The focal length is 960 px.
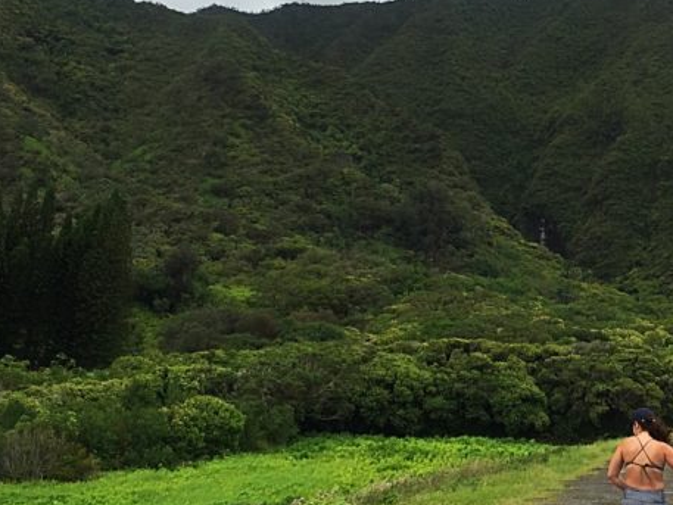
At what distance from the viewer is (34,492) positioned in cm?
2674

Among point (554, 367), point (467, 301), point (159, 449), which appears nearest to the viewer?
point (159, 449)

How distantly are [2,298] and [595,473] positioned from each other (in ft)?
131

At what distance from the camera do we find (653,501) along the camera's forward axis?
9417 mm

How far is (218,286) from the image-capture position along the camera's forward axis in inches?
3065

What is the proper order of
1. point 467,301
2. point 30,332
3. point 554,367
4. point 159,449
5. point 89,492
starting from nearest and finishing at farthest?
1. point 89,492
2. point 159,449
3. point 554,367
4. point 30,332
5. point 467,301

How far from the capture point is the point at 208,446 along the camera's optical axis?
35.5 m

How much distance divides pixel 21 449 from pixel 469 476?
13745mm

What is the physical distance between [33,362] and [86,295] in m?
4.47

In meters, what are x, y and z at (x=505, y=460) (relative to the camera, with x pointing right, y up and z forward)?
(4.96, -5.99, 28.37)

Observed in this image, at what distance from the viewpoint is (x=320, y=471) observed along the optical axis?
29044 millimetres

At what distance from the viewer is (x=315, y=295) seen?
73.4m

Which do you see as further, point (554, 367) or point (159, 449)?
point (554, 367)

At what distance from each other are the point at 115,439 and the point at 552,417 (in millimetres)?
19652

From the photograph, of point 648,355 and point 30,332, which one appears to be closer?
point 648,355

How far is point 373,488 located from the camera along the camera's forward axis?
21.0 meters

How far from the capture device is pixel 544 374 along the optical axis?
43.8 metres

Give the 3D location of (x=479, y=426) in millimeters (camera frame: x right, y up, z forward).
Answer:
(6378, -7615, 43131)

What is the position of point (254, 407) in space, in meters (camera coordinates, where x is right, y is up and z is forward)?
(-2.95, -5.77, 38.44)

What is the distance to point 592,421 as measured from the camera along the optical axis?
4306 cm

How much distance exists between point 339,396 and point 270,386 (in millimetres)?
2814

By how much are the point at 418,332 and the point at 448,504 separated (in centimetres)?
3864

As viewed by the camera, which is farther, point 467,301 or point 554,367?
point 467,301
